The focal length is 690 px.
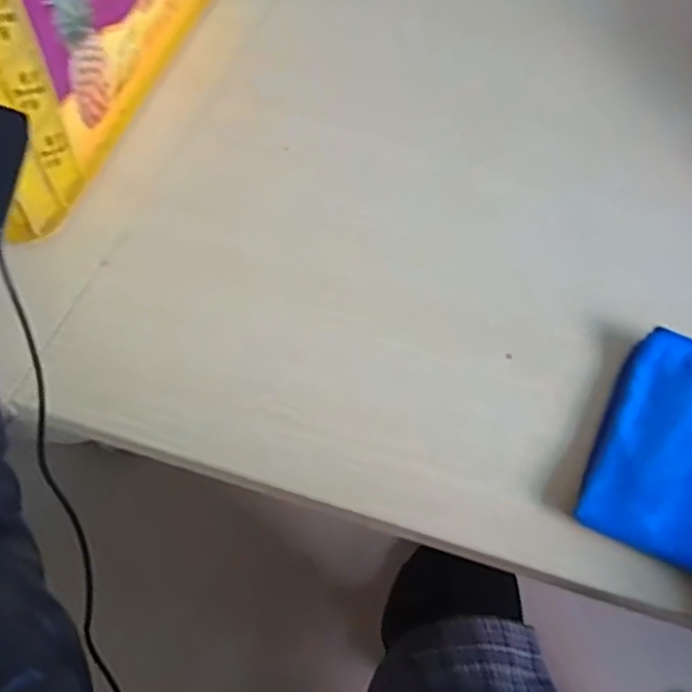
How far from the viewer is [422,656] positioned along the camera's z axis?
601 mm

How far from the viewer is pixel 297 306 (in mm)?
566

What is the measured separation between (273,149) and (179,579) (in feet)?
2.388

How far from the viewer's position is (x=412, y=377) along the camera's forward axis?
0.537 m

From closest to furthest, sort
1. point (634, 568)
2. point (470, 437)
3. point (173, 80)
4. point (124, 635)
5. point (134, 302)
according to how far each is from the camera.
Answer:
point (634, 568)
point (470, 437)
point (134, 302)
point (173, 80)
point (124, 635)

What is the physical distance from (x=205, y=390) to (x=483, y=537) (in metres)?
0.226

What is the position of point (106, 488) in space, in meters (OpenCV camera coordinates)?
(-0.360, 0.216, 1.062)

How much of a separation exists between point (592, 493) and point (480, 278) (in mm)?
203

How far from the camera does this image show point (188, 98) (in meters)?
0.700

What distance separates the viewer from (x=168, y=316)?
55.8 cm

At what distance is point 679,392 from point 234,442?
32.2cm

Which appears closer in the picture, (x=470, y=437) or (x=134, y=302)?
(x=470, y=437)

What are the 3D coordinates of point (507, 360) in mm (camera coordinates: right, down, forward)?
(128, 11, 536)

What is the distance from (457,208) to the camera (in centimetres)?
62.0

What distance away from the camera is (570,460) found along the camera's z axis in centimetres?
49.0

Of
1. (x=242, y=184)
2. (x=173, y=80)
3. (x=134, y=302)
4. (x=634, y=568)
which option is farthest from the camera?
(x=173, y=80)

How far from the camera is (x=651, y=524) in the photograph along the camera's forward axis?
444mm

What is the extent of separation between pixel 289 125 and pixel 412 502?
394 millimetres

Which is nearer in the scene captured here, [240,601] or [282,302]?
[282,302]

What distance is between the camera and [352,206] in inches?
24.64

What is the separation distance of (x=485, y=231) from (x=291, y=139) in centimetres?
21.0

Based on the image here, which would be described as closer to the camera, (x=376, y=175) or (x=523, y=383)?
(x=523, y=383)

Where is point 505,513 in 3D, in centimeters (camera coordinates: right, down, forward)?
(11.2, 11.7, 47.4)
